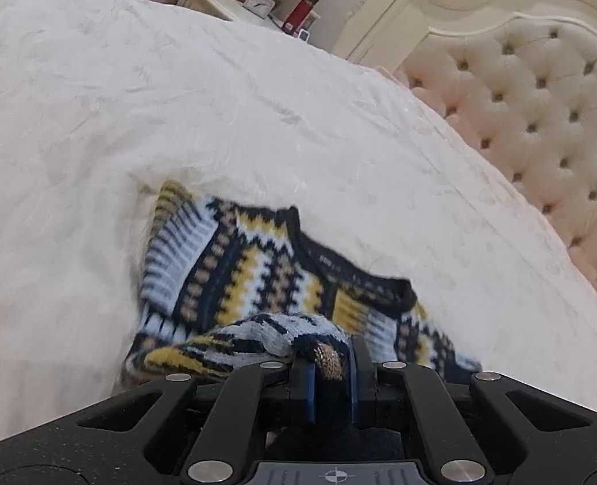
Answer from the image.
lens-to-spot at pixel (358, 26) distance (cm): 135.6
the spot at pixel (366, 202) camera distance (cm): 63.7
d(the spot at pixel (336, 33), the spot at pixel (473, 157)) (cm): 75.4
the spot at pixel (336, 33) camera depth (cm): 145.7
